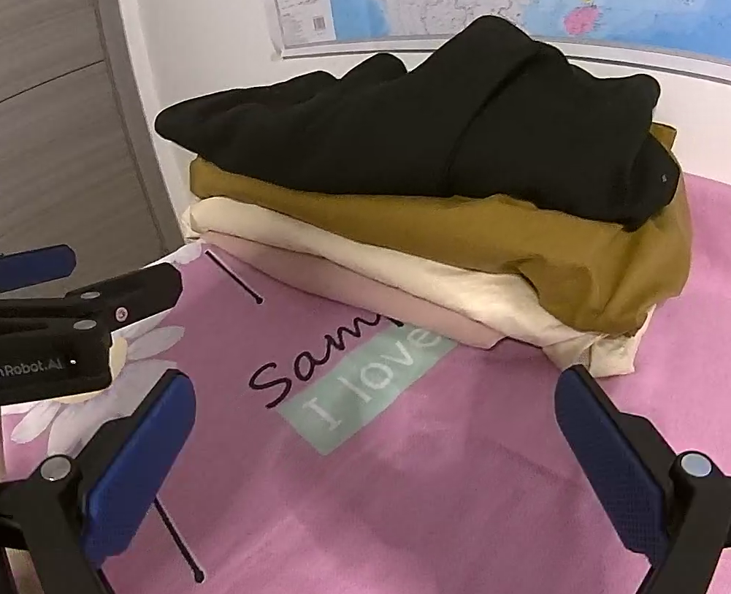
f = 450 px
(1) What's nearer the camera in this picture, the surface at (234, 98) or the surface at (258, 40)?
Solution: The surface at (234, 98)
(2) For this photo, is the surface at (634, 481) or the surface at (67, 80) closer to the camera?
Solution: The surface at (634, 481)
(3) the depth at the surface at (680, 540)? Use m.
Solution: Around 0.049 m
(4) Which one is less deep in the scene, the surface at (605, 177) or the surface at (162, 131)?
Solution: The surface at (605, 177)
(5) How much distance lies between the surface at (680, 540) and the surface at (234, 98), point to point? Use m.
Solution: Around 0.443 m
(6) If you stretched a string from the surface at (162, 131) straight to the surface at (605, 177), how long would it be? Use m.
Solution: Around 0.425 m
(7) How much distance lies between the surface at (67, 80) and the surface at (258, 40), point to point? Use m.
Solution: Around 0.738 m
